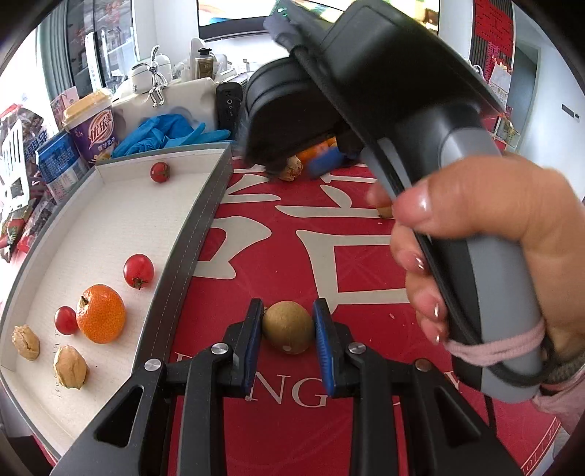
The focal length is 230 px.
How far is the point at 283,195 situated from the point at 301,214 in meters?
0.03

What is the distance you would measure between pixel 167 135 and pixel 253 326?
10.33 inches

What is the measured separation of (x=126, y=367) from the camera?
9.6 centimetres

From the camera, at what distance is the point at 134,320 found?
0.12 metres

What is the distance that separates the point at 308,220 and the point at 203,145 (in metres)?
0.13

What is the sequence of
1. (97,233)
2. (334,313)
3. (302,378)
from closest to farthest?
(302,378), (334,313), (97,233)

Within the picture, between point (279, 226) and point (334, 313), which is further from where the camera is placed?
point (279, 226)

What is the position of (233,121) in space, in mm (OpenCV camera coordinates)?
(-67, -159, 241)

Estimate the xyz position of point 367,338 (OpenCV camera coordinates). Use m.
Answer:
(0.046, 0.051, 0.116)

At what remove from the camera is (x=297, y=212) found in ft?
0.60

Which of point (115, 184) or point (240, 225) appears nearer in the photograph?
point (240, 225)

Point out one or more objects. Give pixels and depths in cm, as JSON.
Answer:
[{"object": "red tablecloth", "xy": [278, 264], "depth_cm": 15.0}, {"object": "white tray", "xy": [190, 234], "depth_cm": 13.5}, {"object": "kiwi", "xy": [288, 326], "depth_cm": 10.3}]

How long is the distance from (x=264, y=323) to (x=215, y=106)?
25.9 centimetres

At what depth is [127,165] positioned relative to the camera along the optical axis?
0.21 metres

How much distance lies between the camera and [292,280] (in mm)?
142

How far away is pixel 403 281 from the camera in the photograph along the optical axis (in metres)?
0.14

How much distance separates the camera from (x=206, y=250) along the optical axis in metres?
0.16

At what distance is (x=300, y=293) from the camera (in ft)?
0.45
